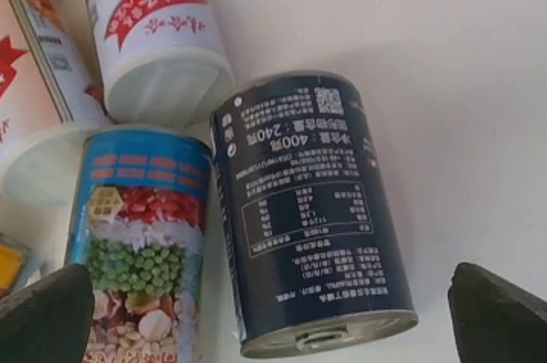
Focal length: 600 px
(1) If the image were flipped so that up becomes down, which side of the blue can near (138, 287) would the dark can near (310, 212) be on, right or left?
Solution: Right.
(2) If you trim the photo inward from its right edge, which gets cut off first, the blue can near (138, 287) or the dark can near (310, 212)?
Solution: The dark can.
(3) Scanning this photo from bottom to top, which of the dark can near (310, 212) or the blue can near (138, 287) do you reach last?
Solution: The dark can.
